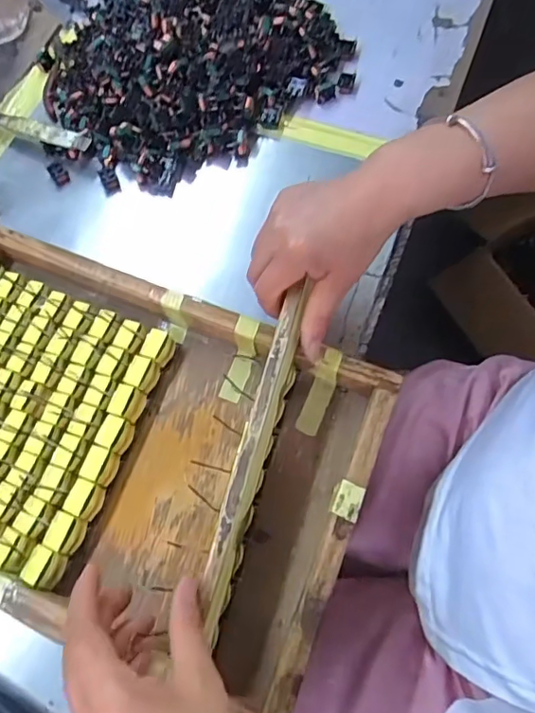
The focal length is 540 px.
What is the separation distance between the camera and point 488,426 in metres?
0.426

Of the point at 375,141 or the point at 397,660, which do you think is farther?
the point at 375,141

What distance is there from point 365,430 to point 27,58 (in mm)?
517

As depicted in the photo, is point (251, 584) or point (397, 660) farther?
point (397, 660)

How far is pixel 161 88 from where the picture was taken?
0.477m

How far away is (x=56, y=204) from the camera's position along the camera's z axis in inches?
19.12

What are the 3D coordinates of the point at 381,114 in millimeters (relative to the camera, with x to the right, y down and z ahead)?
(107, -235, 516)

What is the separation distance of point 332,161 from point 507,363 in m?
0.241

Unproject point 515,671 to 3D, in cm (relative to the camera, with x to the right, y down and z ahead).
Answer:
(14.2, 18.1, 34.3)

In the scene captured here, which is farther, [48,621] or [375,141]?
[375,141]

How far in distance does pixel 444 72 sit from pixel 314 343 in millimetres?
350

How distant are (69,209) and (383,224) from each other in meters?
0.298

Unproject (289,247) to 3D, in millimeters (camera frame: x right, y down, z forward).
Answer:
(12, -70, 341)

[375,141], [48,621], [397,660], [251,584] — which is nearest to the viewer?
[48,621]

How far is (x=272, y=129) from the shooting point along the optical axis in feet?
1.660

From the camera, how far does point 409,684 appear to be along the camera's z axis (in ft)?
1.381

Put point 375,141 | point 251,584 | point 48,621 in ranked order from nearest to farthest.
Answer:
point 48,621, point 251,584, point 375,141

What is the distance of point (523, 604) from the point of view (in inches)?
13.64

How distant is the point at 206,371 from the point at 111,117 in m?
0.258

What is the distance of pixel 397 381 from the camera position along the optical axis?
383mm

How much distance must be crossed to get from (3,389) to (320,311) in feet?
0.788

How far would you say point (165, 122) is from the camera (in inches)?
18.87

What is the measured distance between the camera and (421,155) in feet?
1.155
